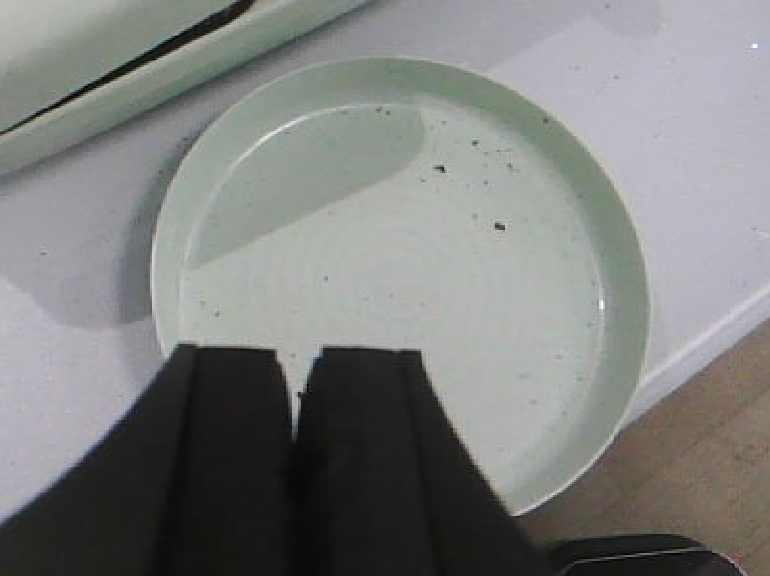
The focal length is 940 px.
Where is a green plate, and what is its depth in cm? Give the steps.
Location: (394, 204)
Opposite edges: (191, 151), (642, 361)
Apparent size = √((642 - 191)² + (361 - 151)²) = 497 px
Real size ≈ 18.4 cm
Distance = focal length · real size / apparent size = 940 · 18.4 / 497 = 34.8 cm
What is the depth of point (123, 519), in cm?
7.7
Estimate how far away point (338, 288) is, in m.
0.361
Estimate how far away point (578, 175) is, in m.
0.379
